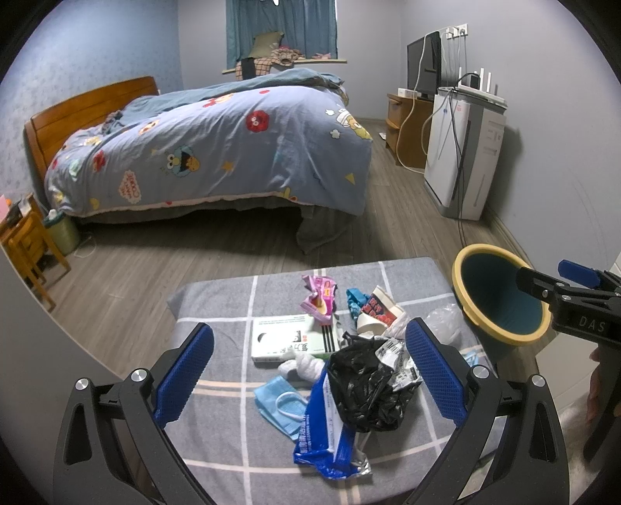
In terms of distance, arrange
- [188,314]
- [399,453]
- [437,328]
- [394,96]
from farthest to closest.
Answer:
[394,96] > [188,314] > [437,328] > [399,453]

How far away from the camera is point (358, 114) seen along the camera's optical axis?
273.9cm

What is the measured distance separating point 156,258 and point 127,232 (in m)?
0.411

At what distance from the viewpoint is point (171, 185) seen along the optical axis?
0.774 meters

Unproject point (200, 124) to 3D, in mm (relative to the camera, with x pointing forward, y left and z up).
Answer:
(660, 378, 449)

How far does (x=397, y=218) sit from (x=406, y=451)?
936 mm

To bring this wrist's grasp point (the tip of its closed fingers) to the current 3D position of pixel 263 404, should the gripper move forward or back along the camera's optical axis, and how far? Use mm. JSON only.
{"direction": "forward", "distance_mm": 121}

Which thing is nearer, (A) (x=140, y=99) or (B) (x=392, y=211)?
(B) (x=392, y=211)

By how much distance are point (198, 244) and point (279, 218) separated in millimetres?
365

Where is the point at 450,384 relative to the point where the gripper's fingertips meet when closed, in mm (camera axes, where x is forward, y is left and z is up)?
(-65, -50, -11)

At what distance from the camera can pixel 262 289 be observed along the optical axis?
1.413 ft

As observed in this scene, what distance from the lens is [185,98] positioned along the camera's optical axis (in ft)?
3.024

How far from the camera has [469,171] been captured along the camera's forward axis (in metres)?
0.845

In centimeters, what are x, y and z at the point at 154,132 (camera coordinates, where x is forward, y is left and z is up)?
(69.0, 61.1, 48.5)

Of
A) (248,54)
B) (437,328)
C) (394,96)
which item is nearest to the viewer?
(437,328)

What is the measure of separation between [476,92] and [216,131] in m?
1.027

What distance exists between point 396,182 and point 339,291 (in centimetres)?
110.7

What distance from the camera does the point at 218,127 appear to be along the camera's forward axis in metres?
0.656

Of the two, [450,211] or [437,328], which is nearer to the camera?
[437,328]

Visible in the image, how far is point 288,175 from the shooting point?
2.225 ft

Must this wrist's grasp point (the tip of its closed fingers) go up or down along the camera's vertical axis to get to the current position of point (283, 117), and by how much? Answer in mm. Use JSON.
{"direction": "up", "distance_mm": 449}

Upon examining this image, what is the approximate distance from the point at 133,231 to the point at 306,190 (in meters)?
0.998

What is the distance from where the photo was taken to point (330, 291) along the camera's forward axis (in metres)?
0.412

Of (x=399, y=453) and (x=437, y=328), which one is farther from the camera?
(x=437, y=328)

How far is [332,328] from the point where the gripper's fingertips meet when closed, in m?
0.233

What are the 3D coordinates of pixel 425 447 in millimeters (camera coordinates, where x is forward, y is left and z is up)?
(210, -148, -247)

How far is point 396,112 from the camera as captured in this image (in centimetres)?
137.9
